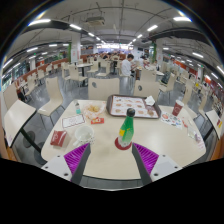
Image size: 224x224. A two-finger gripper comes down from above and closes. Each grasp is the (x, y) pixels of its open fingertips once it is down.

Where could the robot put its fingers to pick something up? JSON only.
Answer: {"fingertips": [[123, 114], [135, 120]]}

